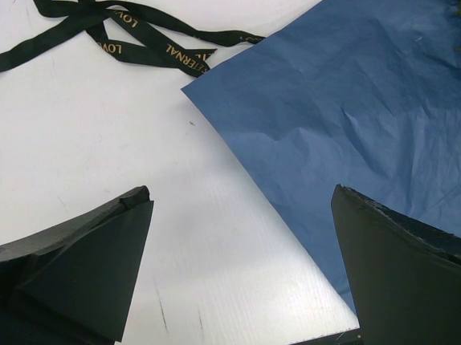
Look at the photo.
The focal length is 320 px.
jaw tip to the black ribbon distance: 36.8 centimetres
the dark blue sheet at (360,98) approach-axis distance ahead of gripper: 19.1 centimetres
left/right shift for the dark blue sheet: right 12.9 centimetres
